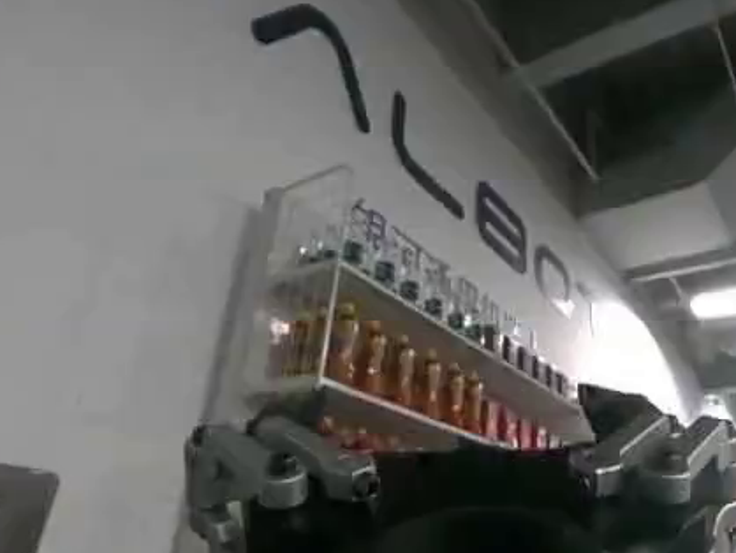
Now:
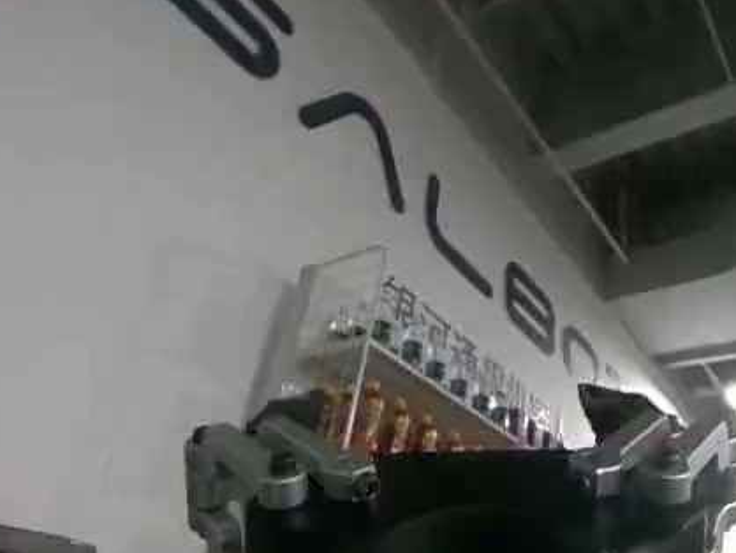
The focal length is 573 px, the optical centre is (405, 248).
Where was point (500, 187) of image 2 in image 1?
[469, 105]
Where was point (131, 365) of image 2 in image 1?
[90, 297]
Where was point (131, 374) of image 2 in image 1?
[91, 306]
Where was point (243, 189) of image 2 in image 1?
[197, 110]
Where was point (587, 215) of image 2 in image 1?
[557, 133]
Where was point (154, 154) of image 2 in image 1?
[94, 73]
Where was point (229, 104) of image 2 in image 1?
[174, 18]
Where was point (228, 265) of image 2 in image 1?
[186, 190]
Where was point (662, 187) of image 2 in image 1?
[632, 102]
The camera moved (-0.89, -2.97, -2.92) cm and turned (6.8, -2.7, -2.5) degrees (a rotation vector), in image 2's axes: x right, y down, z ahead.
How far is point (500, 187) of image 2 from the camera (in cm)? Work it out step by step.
Same point in image 1: (469, 105)
Lens distortion: small
With the camera's turn undone = (469, 105) rotated by (-6.8, 2.7, 2.5) degrees = (499, 178)
Disparity in y = 178 − 187 = -9 px, too small to triangulate
Depth by eye ≈ 217.6 cm
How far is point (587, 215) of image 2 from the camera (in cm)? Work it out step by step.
Same point in image 1: (557, 133)
Lens distortion: small
With the camera's turn undone = (557, 133) rotated by (-6.8, 2.7, 2.5) degrees = (587, 209)
Disparity in y = 209 − 215 = -6 px, too small to triangulate
Depth by eye ≈ 268.4 cm
